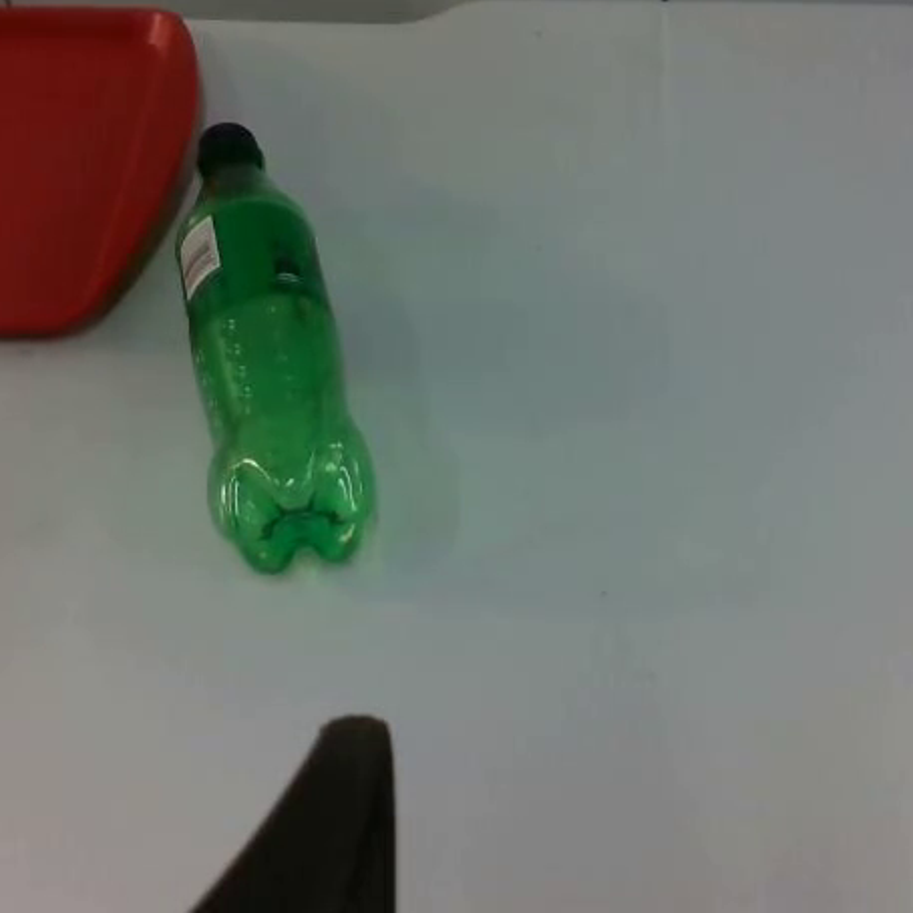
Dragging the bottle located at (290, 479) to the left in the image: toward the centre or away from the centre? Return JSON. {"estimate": "away from the centre"}
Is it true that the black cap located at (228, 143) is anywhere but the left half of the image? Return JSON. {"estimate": "no"}
